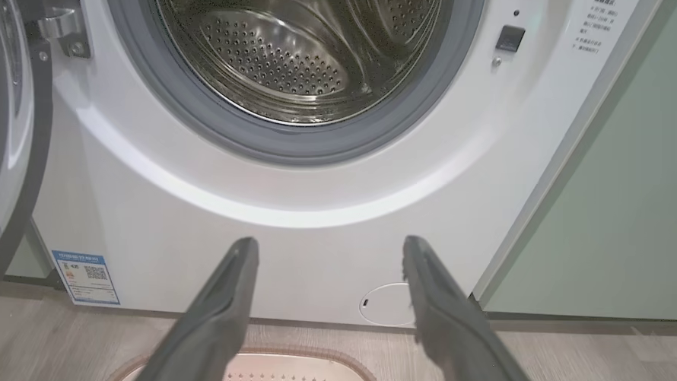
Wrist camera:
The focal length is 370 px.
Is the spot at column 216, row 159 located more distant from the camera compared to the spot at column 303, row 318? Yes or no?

No.

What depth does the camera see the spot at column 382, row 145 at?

About 0.43 m.

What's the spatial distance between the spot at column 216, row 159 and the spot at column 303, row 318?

About 0.30 m.

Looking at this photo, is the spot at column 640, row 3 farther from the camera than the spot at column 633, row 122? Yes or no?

No.

